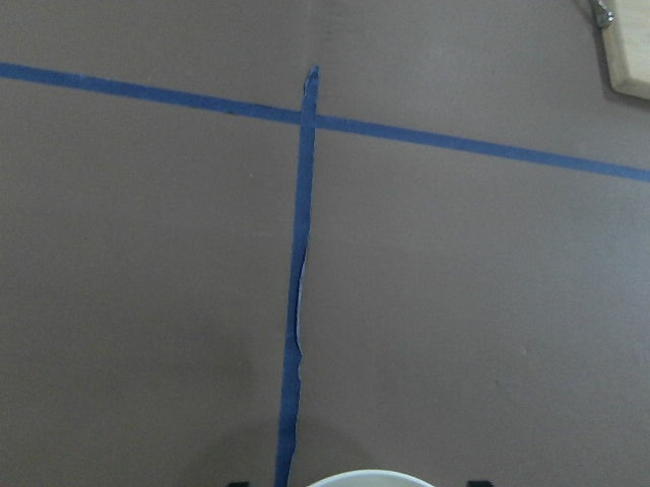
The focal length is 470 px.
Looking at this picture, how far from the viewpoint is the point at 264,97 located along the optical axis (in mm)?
292

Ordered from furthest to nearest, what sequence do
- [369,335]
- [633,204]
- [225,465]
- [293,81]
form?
[633,204]
[293,81]
[369,335]
[225,465]

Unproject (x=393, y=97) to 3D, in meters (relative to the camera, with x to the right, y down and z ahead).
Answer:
(0.045, -0.099, 0.314)

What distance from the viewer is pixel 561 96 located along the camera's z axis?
0.349m

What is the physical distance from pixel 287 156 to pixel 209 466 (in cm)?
17.4

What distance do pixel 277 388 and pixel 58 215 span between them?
0.480 feet

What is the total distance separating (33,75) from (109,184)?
0.254 ft

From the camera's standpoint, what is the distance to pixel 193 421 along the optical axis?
0.776 feet

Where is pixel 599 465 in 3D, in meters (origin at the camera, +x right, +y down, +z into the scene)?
(0.162, 0.130, 0.278)

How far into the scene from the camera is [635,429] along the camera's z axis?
289mm

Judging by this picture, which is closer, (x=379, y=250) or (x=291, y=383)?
(x=291, y=383)

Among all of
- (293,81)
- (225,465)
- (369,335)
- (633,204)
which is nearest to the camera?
(225,465)

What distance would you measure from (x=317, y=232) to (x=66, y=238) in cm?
13.4

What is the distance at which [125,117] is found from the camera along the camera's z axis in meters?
0.269

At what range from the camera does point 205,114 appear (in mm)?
280

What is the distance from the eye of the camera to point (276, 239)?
27.2 cm

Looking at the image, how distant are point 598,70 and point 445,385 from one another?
27.7cm

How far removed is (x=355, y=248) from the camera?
281 mm

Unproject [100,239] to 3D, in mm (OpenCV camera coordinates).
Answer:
(-119, -3, 250)

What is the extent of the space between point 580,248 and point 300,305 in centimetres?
19.5

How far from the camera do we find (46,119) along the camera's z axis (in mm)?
258

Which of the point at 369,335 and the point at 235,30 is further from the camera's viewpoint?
the point at 235,30

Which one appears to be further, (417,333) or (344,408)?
(417,333)
